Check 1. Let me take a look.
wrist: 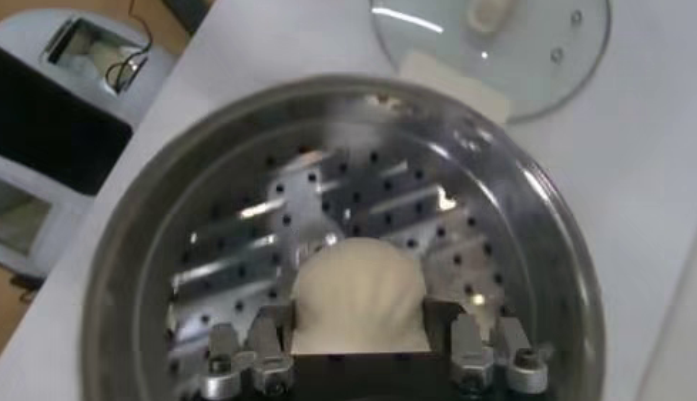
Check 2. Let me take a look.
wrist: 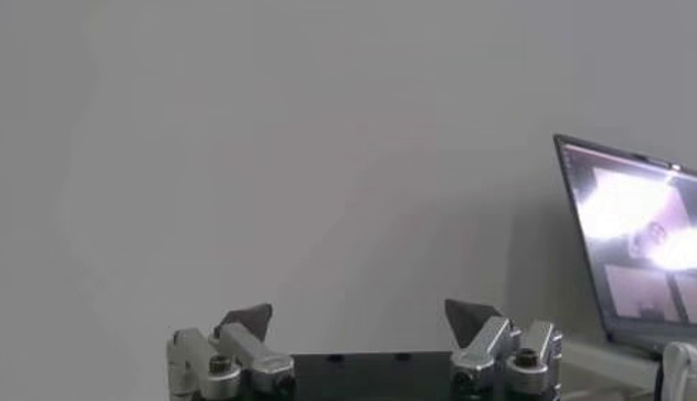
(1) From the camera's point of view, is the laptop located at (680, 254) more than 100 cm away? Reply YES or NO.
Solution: NO
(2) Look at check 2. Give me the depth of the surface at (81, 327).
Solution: 48.7 cm
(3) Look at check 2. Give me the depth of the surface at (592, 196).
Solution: 55.6 cm
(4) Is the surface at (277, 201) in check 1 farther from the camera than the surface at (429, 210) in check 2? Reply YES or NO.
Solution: NO
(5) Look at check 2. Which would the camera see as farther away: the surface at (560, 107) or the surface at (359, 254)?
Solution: the surface at (560, 107)
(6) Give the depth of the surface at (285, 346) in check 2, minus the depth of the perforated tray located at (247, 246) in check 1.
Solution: 20.7 cm
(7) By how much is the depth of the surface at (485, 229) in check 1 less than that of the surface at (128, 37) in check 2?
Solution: 15.4 cm
